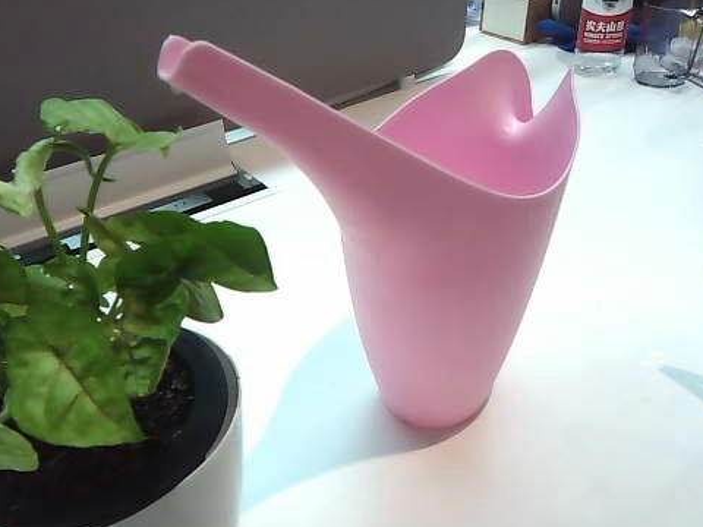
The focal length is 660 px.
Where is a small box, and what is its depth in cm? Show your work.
Pixel: (516, 3)
Endpoints: (484, 2), (549, 8)
Span in the image = √((549 − 484)² + (8 − 2)²) = 65 px
Actual span ≈ 11.2 cm
Depth = focal length × actual span / span in the image = 660 × 11.2 / 65 = 113.7 cm
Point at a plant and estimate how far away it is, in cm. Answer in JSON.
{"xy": [79, 333], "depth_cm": 22.8}
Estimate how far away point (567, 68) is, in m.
0.994
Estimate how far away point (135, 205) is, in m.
0.771
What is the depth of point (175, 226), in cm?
27.0
